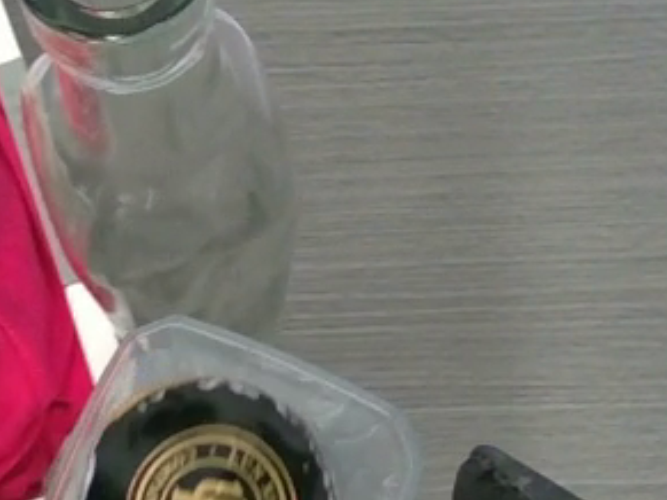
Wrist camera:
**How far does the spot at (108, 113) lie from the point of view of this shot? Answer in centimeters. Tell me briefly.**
About 16.5cm.

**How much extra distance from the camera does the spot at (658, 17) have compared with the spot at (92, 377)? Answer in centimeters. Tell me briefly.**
Close to 13.5cm.

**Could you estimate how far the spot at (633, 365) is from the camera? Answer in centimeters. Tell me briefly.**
Depth: 39.9cm.

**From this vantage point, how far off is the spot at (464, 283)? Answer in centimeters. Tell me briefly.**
Somewhere near 40.2cm.

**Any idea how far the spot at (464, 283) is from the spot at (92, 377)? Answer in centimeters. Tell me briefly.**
Best guess: 16.2cm.

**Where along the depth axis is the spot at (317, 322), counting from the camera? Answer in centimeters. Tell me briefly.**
The spot at (317, 322) sits about 39.3cm away.

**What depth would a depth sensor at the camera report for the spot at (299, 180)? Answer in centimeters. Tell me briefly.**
It's 40.6cm away.

